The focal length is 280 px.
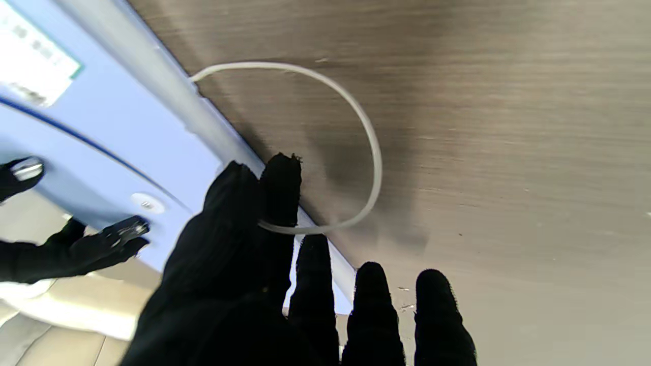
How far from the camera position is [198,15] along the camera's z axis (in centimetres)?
10.8

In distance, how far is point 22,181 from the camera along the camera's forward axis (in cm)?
19.6

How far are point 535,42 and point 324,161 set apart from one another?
0.311 feet

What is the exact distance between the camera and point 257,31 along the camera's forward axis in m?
0.105

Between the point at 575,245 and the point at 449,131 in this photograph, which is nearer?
the point at 449,131

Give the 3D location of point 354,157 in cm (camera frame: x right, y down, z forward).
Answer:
(2.0, -1.5, 13.9)

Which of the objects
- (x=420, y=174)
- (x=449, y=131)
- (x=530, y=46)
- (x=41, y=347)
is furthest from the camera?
(x=41, y=347)

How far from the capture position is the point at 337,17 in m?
0.094

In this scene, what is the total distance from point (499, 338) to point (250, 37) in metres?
0.323

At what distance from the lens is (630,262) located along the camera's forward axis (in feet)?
0.455

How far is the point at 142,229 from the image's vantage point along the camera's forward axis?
23.7 cm

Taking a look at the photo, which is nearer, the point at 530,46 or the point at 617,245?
the point at 530,46

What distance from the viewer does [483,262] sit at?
0.175m

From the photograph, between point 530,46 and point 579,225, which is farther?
point 579,225

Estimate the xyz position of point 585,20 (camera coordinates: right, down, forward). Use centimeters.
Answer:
(7.5, -4.7, 7.5)

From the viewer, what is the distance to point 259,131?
146mm

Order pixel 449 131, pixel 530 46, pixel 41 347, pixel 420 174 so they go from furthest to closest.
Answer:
pixel 41 347
pixel 420 174
pixel 449 131
pixel 530 46

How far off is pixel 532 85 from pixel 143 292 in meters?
0.791

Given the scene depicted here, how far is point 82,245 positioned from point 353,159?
24.5 centimetres

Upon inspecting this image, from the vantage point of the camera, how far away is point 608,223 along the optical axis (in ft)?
0.408

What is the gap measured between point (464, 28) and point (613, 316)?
223 mm

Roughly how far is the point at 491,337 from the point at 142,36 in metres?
0.352

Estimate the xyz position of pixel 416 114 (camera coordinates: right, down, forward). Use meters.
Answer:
(0.041, -0.030, 0.112)
